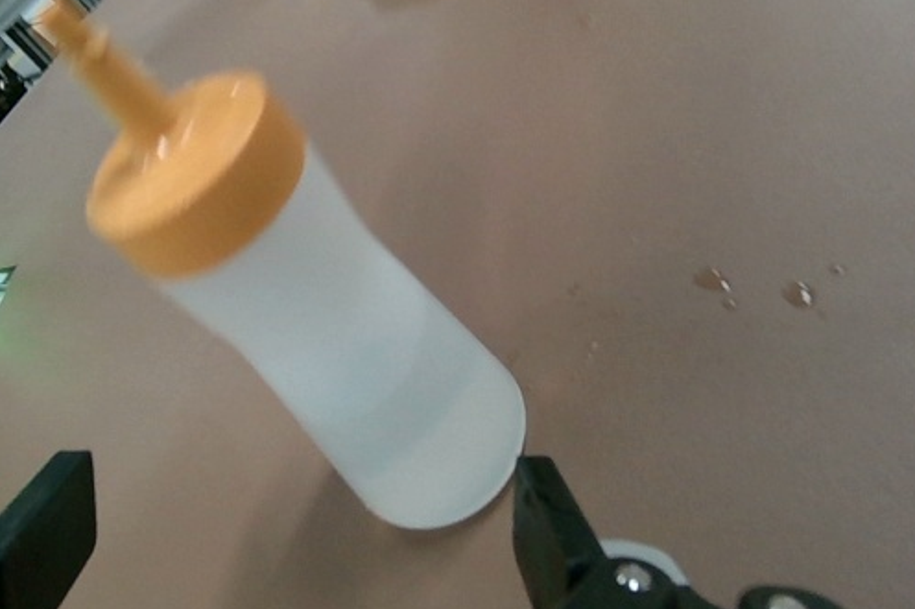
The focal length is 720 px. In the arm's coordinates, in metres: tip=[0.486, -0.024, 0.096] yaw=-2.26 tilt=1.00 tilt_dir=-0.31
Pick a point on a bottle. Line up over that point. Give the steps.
Bottle: at (214, 196)
Where the gripper would land: (482, 588)
Error right in the picture: about 0.009 m (measured in the arm's xy plane; from this camera angle, the point appears left of the landing spot)
Error up in the picture: about 0.037 m
Picture right, in the arm's axes = (cos(yaw), sin(yaw)) = (cos(-2.26), sin(-2.26)) = (-0.636, -0.772)
Picture up, in the arm's axes = (-sin(yaw), cos(yaw)) = (0.772, -0.636)
Move = error right * picture right + error up * picture up = 0.009 * (-0.636, -0.772) + 0.037 * (0.772, -0.636) = (0.023, -0.030) m
New position = tip + move = (0.486, -0.024) + (0.023, -0.030) = (0.509, -0.054) m
Length of the move = sqrt(0.023^2 + (-0.030)^2) = 0.038 m
Lined up before the move (within 0.02 m)? 0.038 >= 0.02, so no
